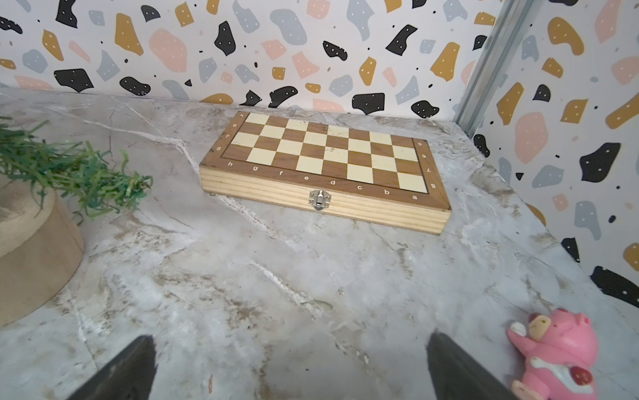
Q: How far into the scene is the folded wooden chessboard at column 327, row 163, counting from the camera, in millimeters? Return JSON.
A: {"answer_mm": 289}
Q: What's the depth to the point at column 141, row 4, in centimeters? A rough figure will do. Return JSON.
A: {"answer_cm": 37}
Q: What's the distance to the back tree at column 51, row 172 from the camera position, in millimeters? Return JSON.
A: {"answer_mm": 127}
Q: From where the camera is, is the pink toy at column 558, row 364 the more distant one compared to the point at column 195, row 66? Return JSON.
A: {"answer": false}
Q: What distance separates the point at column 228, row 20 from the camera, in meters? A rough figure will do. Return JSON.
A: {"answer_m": 0.39}
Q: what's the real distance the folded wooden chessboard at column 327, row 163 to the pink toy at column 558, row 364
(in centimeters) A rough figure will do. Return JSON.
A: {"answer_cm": 21}
